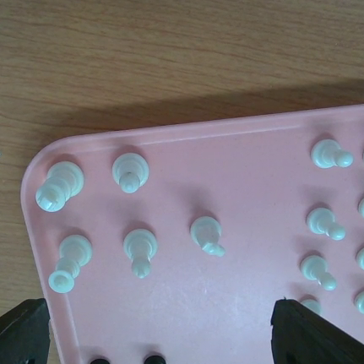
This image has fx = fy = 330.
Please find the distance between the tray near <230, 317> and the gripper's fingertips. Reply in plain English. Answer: Around 135 mm to the tray near <230, 317>.
